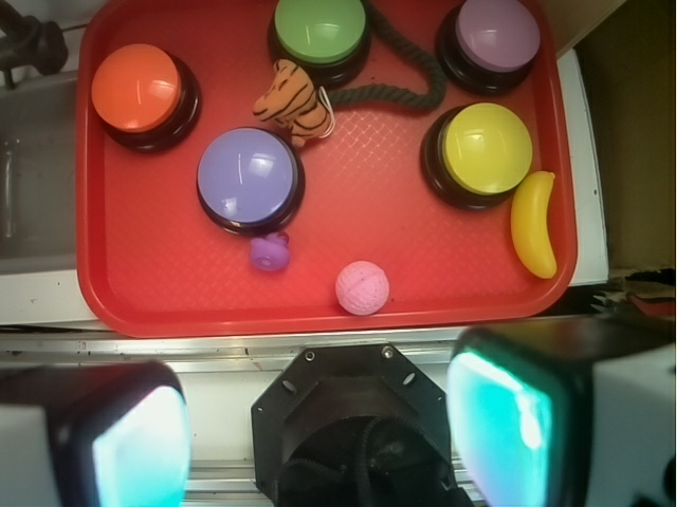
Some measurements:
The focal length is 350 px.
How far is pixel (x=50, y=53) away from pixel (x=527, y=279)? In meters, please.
Somewhere around 0.457m.
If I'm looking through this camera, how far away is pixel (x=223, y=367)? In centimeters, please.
28.1cm.
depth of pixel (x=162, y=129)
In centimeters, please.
It's about 27.1cm away.
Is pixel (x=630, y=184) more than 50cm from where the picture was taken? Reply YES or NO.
NO.
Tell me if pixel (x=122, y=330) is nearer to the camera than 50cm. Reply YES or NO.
YES.
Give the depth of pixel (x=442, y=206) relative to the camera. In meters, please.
I'd estimate 0.292m.
